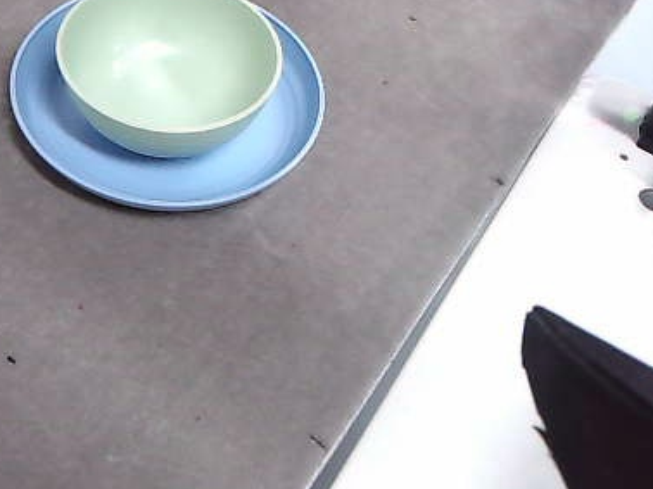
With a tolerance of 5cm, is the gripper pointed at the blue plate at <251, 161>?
No.
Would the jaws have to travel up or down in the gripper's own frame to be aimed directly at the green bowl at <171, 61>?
Down.
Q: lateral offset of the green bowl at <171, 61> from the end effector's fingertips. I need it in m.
0.045m to the left.
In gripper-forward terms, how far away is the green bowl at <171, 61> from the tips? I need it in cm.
Approximately 41.1cm.
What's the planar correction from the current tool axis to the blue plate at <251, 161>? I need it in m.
0.009m to the right, 0.112m down.
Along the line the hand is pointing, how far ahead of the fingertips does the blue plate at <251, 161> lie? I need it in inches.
Approximately 13.9in.
